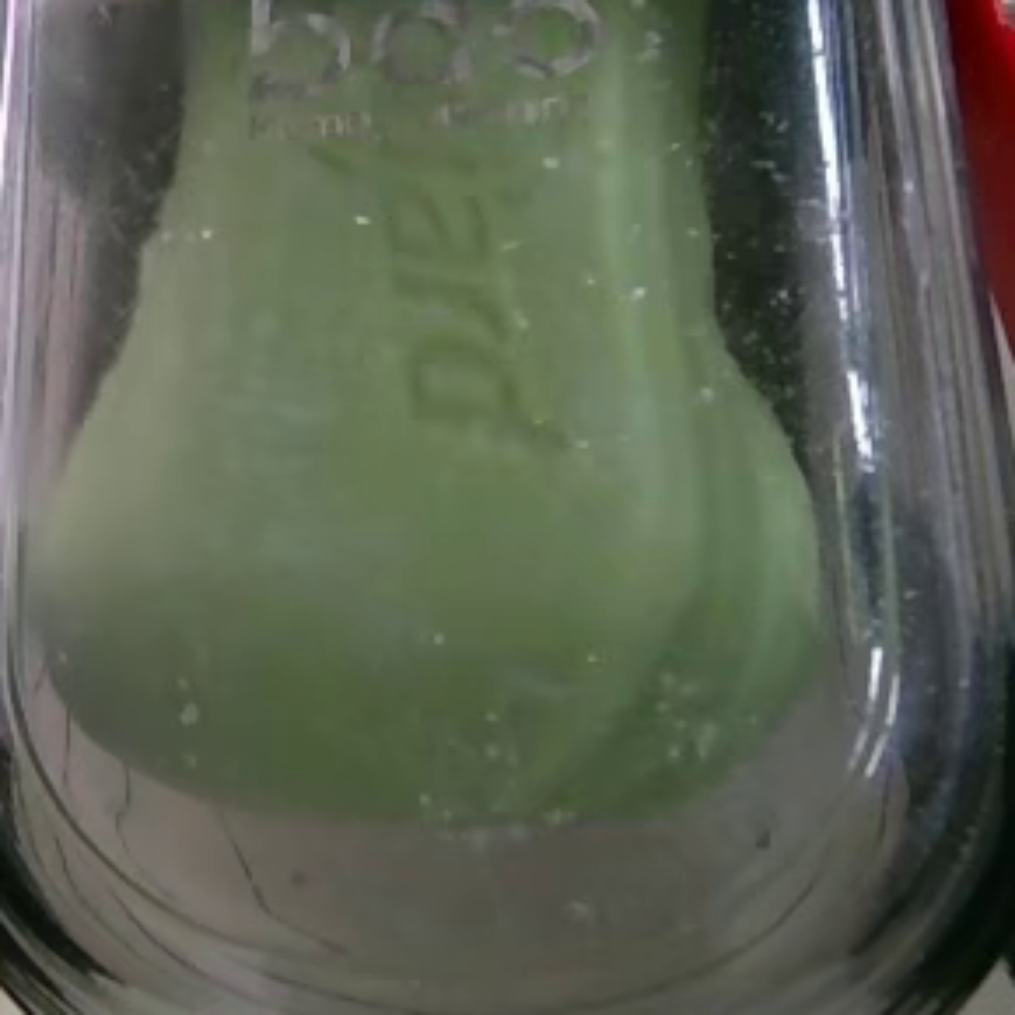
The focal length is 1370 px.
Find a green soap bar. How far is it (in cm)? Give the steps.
Pixel: (421, 523)
Edges: (78, 436), (736, 370)
Span in the image = √((736 - 78)² + (436 - 370)²) = 661 px
Physical span ≈ 3.6 cm
Distance from the camera = focal length × physical span / span in the image = 1370 × 3.6 / 661 = 7.5 cm
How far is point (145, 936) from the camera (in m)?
0.073
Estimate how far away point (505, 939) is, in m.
0.070
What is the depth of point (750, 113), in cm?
7.6
